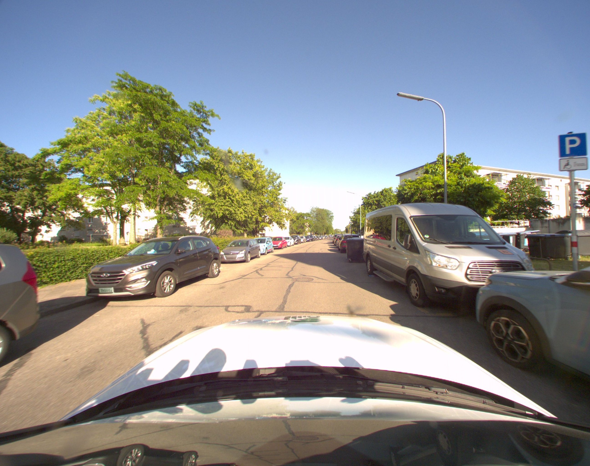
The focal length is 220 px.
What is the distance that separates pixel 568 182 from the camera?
61882 mm

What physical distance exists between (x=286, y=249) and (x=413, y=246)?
21.3m

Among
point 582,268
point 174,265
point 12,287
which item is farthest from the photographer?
point 174,265

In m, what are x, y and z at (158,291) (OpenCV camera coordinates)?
(-3.64, 1.54, 5.72)

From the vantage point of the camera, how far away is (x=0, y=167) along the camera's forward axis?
91.8 feet

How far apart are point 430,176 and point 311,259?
28.0 ft

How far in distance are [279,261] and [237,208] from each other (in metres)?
21.8

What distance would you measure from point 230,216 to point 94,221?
3701 centimetres

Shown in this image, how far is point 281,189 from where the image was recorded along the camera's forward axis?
47349 millimetres

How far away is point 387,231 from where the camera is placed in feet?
21.1

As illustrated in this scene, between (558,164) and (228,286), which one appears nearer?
(558,164)

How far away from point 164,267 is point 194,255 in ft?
4.80

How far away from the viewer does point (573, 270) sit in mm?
1968

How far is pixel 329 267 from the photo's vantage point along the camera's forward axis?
10.7 m

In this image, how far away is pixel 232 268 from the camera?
11.2 meters

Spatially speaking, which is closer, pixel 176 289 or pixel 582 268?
pixel 582 268

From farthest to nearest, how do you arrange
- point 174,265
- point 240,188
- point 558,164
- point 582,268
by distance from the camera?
point 240,188
point 174,265
point 558,164
point 582,268

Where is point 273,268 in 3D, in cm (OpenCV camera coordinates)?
(-123, 173, 1051)

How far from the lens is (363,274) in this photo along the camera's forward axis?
864cm

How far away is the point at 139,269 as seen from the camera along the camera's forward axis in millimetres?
5475

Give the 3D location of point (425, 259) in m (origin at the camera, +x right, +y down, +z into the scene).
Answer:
(2.53, 0.54, 4.41)

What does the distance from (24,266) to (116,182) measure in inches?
1108

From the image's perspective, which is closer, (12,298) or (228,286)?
(12,298)
